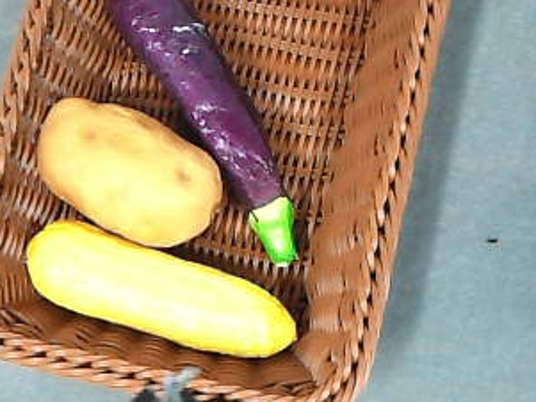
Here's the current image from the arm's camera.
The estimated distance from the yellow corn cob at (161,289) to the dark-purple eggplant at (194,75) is 103mm.
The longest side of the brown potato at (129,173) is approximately 89mm.
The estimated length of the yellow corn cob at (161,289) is 132mm.
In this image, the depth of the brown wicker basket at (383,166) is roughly 353mm.
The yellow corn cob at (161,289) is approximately 38mm in width.
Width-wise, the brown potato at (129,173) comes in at 56mm.
